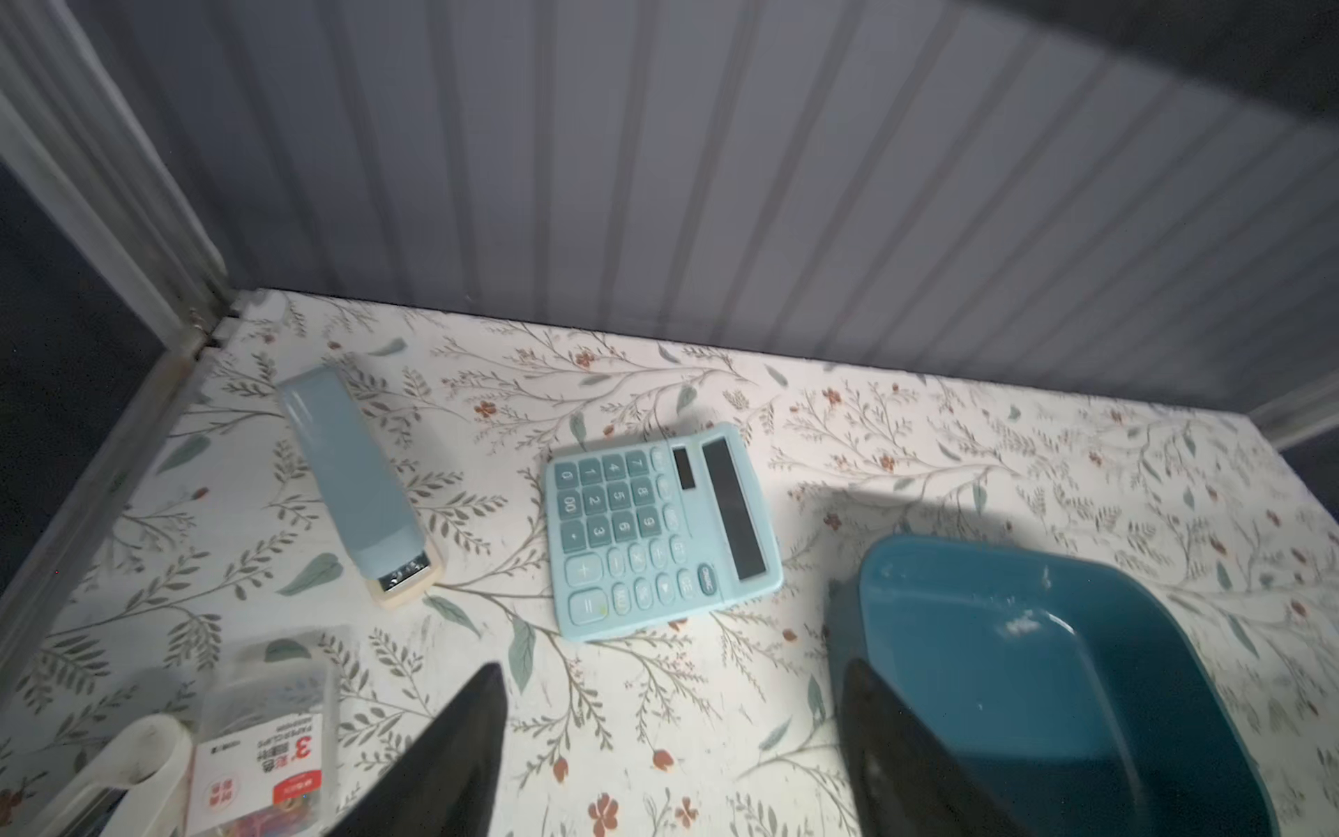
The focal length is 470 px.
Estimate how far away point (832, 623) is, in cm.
32.7
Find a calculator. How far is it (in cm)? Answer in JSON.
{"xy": [662, 538], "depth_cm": 31.6}
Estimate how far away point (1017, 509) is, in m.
0.432
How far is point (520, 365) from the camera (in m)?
0.392
